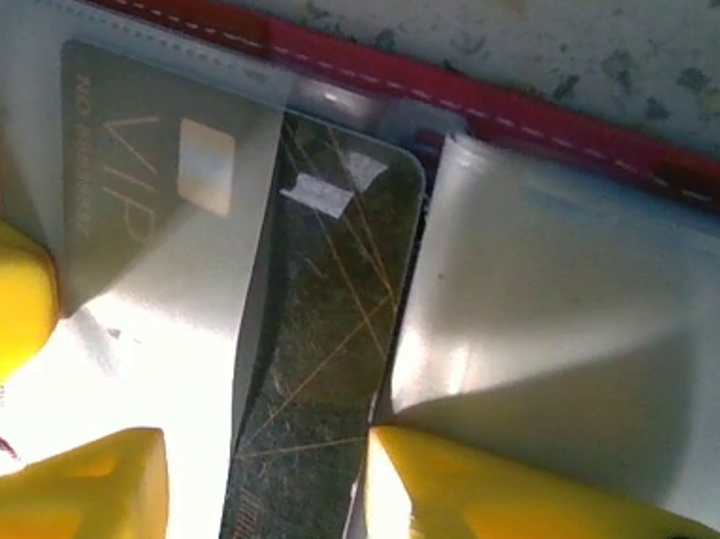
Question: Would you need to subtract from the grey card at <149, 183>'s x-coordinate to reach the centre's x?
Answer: no

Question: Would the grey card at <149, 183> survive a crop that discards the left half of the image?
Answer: no

